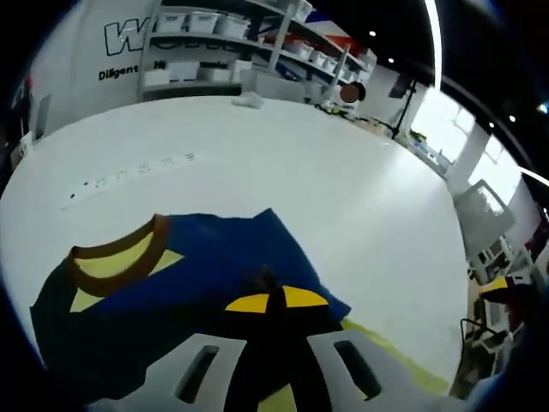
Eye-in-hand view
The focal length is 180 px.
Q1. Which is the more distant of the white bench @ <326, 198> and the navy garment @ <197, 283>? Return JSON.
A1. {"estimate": "white bench"}

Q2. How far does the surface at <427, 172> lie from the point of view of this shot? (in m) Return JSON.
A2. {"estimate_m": 0.872}

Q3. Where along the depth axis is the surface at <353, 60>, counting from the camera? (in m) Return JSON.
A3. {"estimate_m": 2.455}

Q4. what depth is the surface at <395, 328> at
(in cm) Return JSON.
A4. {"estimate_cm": 13.8}

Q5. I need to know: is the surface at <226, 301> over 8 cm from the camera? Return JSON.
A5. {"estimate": true}

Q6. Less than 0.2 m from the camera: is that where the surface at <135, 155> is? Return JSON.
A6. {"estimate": false}

